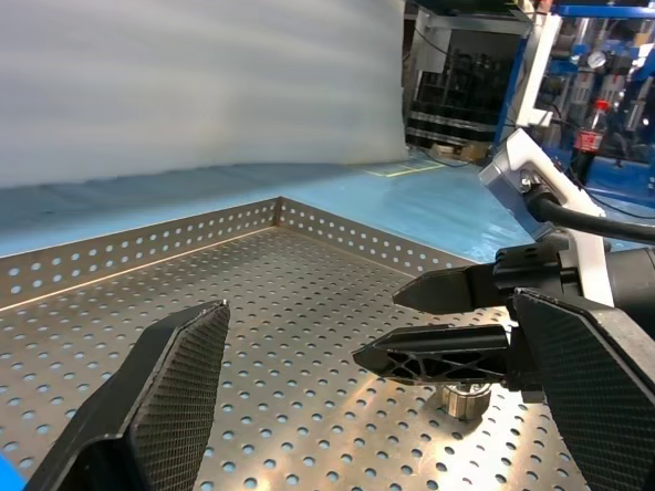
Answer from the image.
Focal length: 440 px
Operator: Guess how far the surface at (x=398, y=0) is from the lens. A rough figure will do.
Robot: ~105 cm
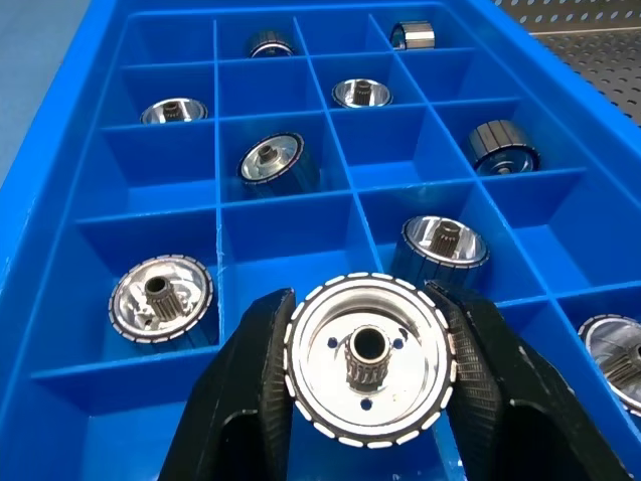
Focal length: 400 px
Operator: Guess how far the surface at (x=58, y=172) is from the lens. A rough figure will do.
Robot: ~13 cm
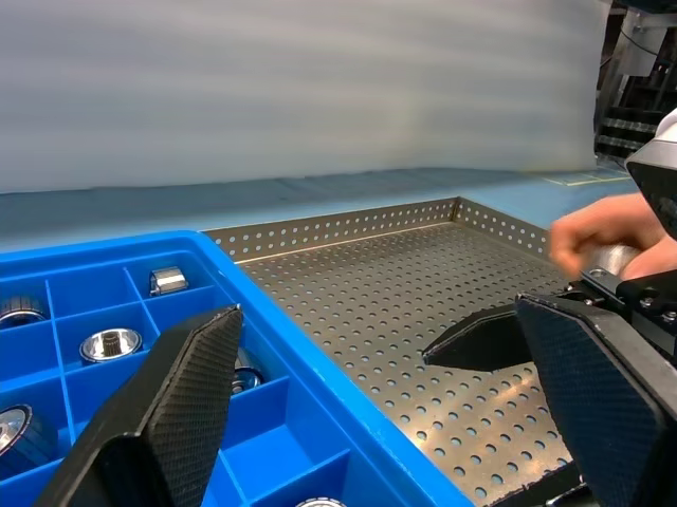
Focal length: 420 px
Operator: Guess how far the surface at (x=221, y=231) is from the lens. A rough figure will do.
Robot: ~41 cm
